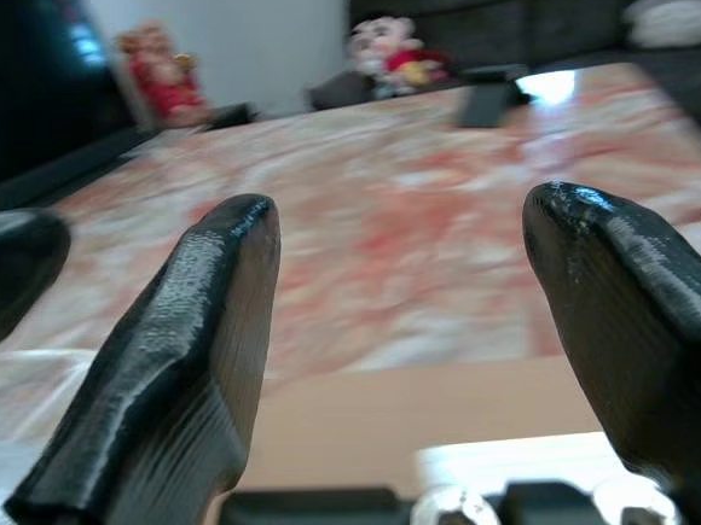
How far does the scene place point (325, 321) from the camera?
1.113 feet

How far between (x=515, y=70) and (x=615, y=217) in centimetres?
63.3

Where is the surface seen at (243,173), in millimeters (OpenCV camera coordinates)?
(-155, -129, 705)

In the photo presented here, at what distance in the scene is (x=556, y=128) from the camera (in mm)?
560

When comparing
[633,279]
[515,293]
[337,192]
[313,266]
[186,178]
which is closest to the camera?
[633,279]

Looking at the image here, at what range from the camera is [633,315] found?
0.06m

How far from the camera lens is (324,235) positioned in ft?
1.50

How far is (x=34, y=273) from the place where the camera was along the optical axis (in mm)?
130

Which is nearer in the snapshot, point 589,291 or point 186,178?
point 589,291

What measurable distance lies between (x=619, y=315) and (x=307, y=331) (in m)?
0.28

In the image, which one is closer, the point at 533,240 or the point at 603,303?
the point at 603,303

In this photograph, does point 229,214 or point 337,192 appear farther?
point 337,192

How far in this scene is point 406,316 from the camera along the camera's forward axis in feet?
1.06

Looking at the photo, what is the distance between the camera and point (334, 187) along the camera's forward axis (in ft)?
1.83

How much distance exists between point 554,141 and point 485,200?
15.2 centimetres

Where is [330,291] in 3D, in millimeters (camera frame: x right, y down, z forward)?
(-16, 21, 371)

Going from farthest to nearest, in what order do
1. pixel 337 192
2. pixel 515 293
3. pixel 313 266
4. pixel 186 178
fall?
pixel 186 178
pixel 337 192
pixel 313 266
pixel 515 293

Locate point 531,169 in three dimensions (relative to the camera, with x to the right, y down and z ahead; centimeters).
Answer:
(17.7, -9.2, 48.0)

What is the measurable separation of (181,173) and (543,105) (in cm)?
55.3

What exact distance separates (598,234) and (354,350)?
0.805ft

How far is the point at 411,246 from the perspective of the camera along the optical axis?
0.40m

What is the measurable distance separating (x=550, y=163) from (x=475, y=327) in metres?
0.26

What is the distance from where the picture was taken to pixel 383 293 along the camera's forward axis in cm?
35.2
